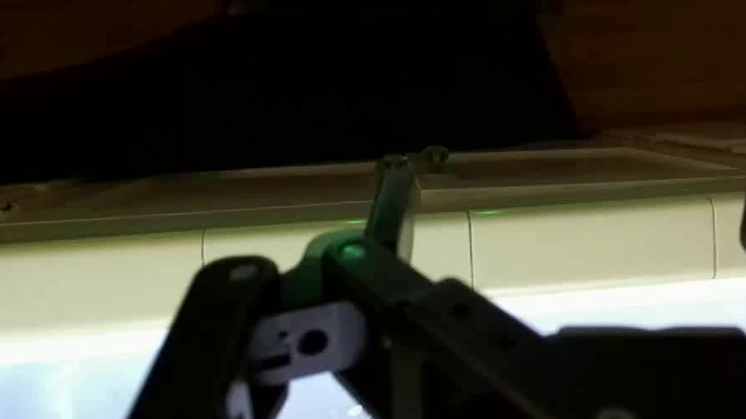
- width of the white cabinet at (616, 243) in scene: 5.3cm
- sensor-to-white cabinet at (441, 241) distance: 37.8cm
